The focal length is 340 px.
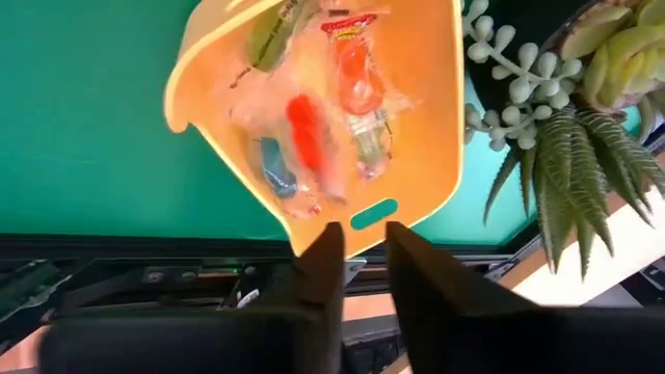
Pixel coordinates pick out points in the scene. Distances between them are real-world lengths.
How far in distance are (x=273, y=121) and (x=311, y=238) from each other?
0.075 metres

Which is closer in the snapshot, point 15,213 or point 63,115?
point 63,115

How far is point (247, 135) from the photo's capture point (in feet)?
0.559

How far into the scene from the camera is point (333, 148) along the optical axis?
193 mm

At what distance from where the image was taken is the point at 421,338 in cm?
7.7

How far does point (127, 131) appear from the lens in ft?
0.536

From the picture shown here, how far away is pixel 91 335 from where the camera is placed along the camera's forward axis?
3.3 centimetres

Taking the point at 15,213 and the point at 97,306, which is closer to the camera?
the point at 15,213

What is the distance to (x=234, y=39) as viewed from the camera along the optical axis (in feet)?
0.458

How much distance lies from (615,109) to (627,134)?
13 mm

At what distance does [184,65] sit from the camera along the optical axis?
0.305 feet

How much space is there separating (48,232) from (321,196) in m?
0.156

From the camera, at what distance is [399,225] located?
0.099 metres

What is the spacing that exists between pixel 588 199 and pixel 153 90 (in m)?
0.203

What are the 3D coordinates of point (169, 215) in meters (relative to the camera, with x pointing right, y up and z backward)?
(-0.102, -0.018, -0.211)

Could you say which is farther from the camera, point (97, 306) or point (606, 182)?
point (97, 306)

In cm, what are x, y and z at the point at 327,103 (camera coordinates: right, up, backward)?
(-0.2, 4.3, -17.5)

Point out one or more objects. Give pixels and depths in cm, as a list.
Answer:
- yellow basket (442, 155): 18.6 cm
